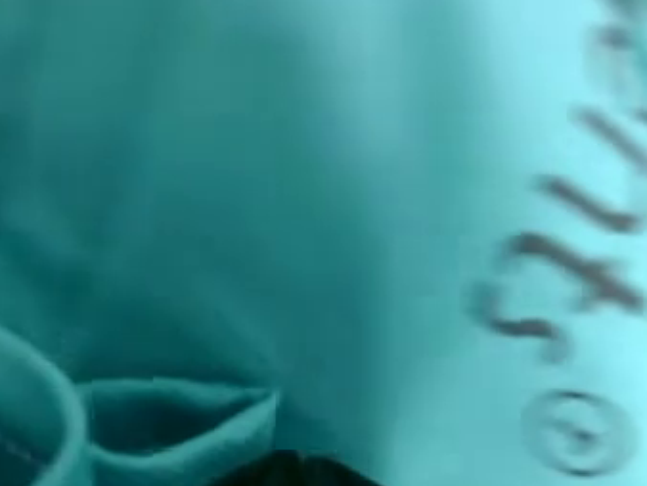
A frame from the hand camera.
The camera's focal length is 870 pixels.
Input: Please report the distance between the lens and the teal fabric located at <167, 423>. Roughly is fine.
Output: 14 centimeters
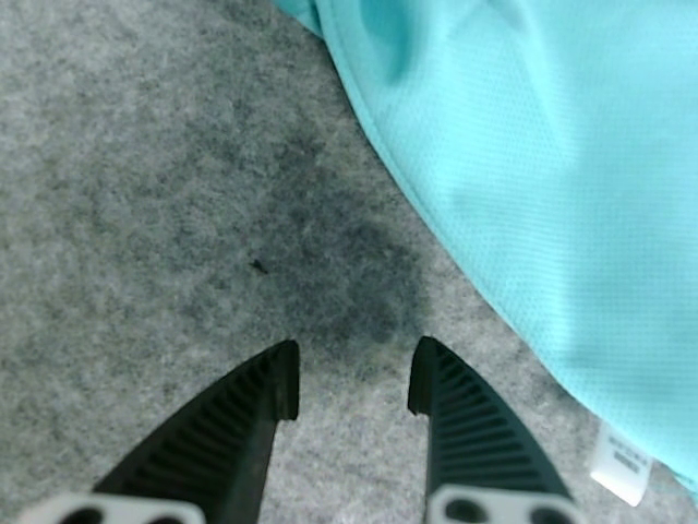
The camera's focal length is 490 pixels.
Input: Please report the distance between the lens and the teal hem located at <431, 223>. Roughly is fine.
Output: 14 centimeters
